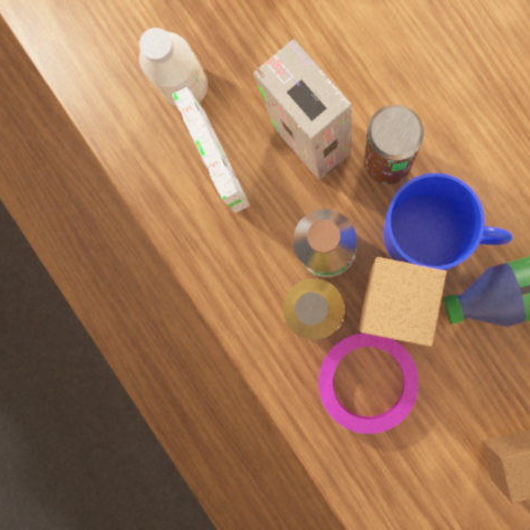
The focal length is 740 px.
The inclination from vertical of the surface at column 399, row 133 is 90°.
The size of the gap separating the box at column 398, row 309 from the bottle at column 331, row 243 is 2.1 cm.
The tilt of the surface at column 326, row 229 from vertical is 90°.
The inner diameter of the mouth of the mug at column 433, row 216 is 8.6 cm.
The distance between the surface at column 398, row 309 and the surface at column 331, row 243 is 10.4 cm.
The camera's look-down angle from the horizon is 82°.
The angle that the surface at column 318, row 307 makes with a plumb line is 90°.
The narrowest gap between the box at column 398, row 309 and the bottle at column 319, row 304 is 1.8 cm.
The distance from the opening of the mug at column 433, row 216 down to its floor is 10.5 cm.
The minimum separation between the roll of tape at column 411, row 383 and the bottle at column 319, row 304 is 1.2 cm.
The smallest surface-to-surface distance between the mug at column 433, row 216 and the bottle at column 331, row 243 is 3.0 cm.
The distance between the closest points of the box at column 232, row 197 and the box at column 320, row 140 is 6.2 cm.
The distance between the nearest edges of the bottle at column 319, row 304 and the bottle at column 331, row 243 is 0.7 cm.
